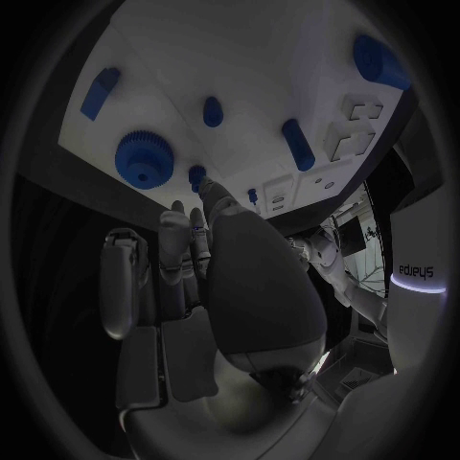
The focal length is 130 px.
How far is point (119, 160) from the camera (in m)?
0.09
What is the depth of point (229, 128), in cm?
9.6
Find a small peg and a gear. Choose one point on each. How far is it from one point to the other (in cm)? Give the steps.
Small peg: at (196, 174), depth ≈ 14.2 cm
Gear: at (145, 159), depth ≈ 9.6 cm
Difference in the image plane ≈ 3.9 cm
Depth difference = 14.2 − 9.6 = 4.6 cm
Distance = √(difference in the image plane² + depth difference²) = √(3.9² + 4.6²) = 6.0 cm
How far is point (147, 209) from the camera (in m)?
0.20
